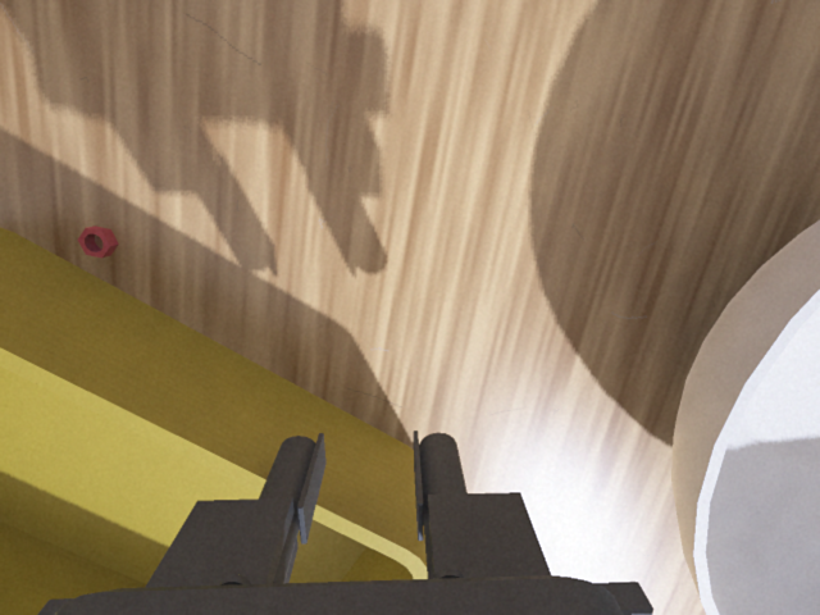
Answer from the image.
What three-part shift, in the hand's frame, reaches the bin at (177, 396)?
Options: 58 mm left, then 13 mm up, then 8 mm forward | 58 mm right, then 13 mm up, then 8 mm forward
58 mm left, then 13 mm up, then 8 mm forward
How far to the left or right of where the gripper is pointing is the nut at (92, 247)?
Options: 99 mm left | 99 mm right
99 mm left
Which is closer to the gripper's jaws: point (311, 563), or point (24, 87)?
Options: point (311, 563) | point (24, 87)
point (311, 563)
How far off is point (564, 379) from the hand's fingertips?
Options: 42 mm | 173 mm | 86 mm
86 mm
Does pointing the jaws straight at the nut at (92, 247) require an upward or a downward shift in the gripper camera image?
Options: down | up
up
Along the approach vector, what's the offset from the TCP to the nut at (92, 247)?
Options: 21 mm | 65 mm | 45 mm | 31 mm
45 mm
